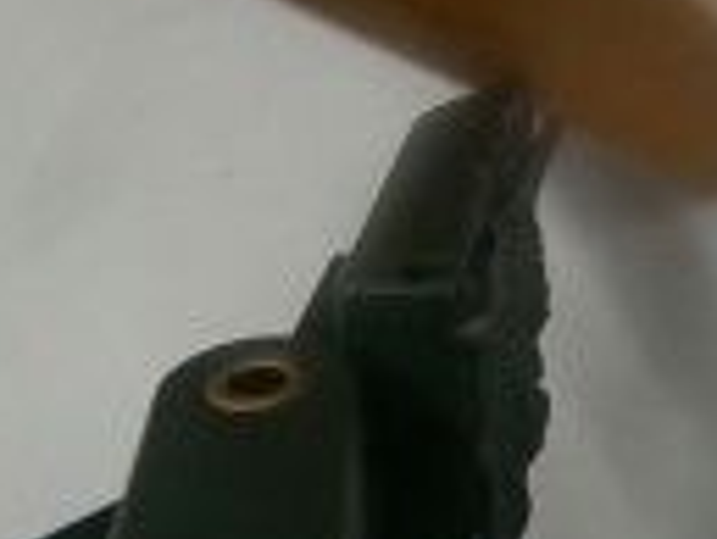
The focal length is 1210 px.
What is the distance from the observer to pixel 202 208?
0.166 m

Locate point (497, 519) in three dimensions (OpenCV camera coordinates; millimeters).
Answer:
(9, 16, 80)

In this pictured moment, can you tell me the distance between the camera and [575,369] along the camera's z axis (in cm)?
14.7

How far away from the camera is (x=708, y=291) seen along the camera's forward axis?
5.78 inches

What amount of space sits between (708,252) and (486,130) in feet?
0.222

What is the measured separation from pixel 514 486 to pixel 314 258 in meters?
0.078

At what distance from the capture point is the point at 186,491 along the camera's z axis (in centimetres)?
6.7

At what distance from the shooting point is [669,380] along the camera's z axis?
144 mm

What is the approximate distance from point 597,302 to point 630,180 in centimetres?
1.7

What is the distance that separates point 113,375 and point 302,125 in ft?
0.131

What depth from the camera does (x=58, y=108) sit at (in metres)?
0.178

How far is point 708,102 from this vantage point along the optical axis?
0.135 m

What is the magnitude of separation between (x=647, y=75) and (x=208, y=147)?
0.076 metres

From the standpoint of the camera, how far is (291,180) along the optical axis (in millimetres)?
165

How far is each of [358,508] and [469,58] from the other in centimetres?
3.9

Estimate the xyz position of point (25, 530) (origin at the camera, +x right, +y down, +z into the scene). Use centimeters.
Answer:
(-3.7, 3.0, 15.4)

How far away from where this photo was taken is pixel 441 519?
0.079m

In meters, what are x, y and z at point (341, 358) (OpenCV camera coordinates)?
(-0.001, 0.005, 0.077)
